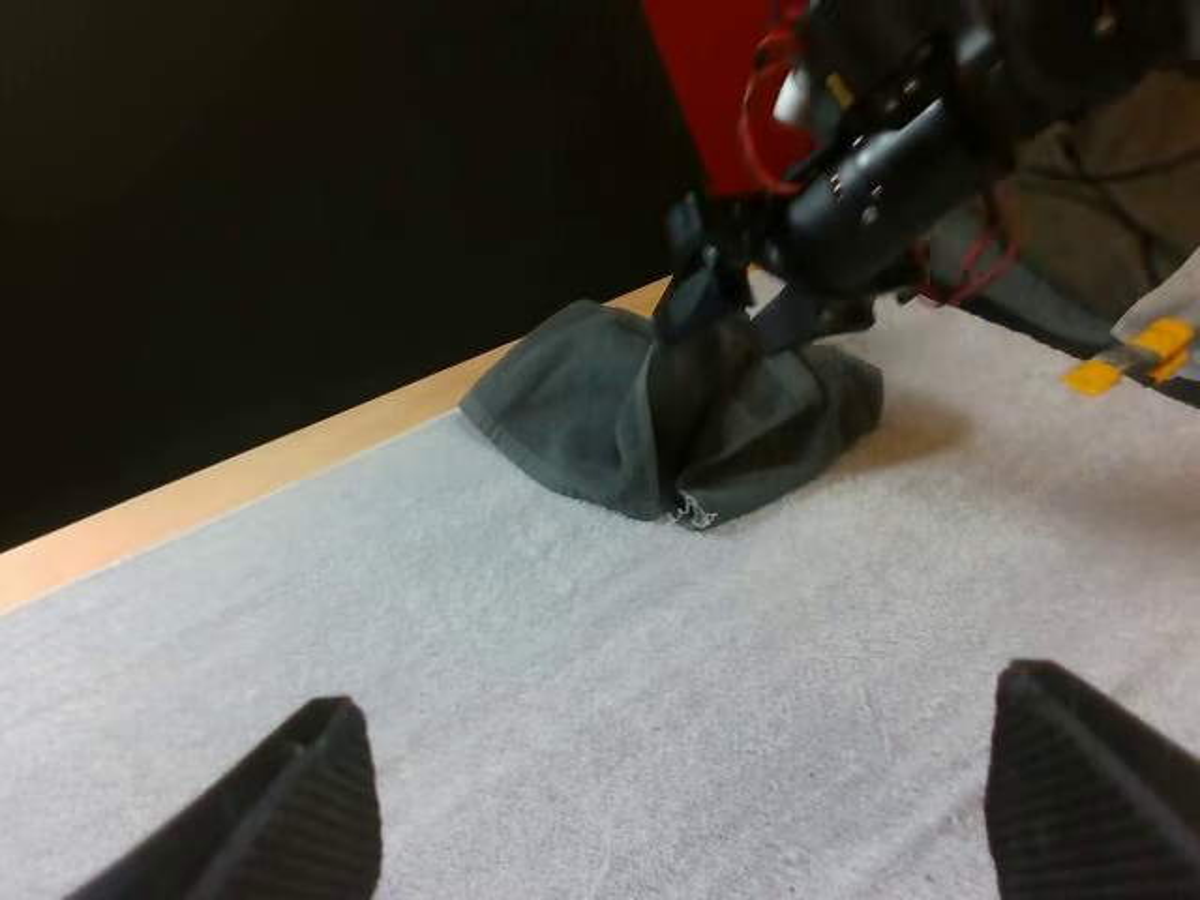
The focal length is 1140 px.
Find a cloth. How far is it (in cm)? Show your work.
Location: (698, 430)
Endpoints: (476, 385), (852, 442)
Apparent size = sqrt((852 - 476)^2 + (442 - 385)^2) = 380 px
Real size: about 24.0 cm
Distance from the camera = focal length * real size / apparent size = 1140 * 24.0 / 380 = 72.0 cm
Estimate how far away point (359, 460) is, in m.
0.692
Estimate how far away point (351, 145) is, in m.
0.838
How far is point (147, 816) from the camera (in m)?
0.474
